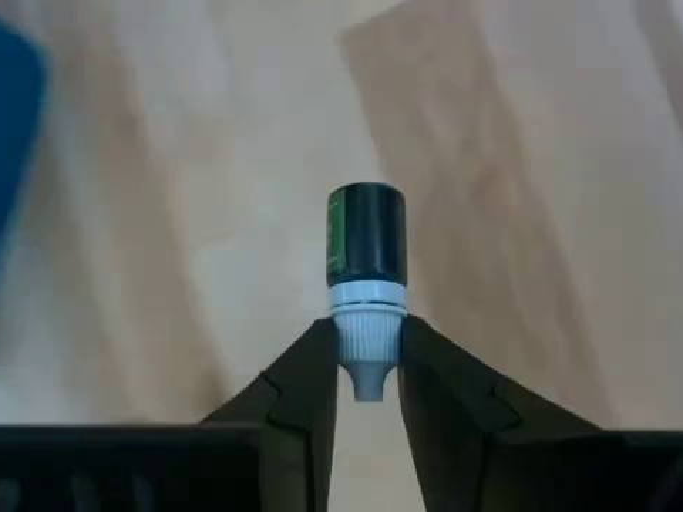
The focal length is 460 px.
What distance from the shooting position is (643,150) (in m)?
0.14

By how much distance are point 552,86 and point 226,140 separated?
0.12 meters

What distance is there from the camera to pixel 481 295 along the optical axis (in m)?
0.16

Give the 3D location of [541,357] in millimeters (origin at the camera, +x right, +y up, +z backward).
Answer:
(67, -34, -155)

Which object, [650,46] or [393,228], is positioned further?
[650,46]

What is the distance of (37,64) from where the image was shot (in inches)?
7.61

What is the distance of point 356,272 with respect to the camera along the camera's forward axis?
0.331 feet

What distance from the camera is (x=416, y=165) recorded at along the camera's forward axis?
0.16 meters

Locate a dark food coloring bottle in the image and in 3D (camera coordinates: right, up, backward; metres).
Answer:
(366,263), at (0.005, -0.002, -0.101)

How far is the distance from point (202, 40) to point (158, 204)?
0.07 metres

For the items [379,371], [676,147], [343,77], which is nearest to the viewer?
[379,371]

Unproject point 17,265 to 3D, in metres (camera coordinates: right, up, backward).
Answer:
(-0.151, -0.004, -0.209)

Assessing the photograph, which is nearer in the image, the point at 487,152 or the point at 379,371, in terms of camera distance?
the point at 379,371

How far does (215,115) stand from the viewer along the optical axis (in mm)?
181

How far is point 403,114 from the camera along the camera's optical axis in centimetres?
16.3

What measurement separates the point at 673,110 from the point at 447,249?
80 millimetres

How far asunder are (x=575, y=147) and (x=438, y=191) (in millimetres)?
45

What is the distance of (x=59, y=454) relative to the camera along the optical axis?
34 mm
